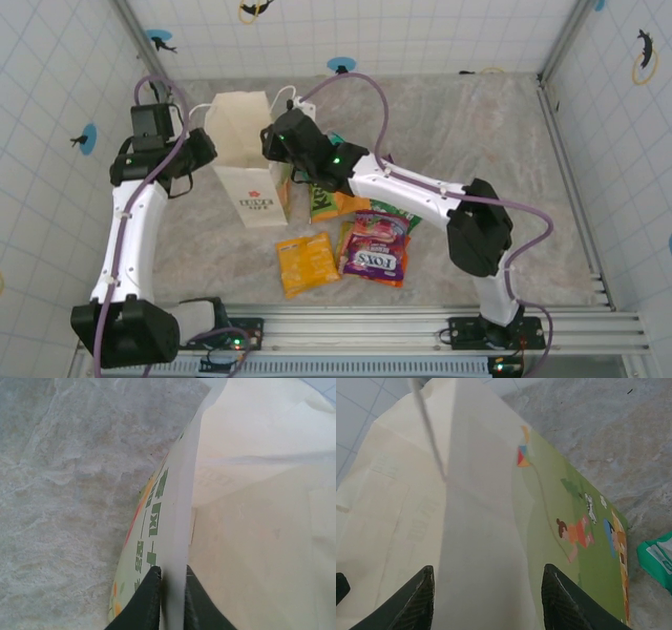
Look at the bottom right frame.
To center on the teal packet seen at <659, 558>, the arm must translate right.
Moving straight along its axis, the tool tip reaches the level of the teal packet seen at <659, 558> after 10.9 cm.
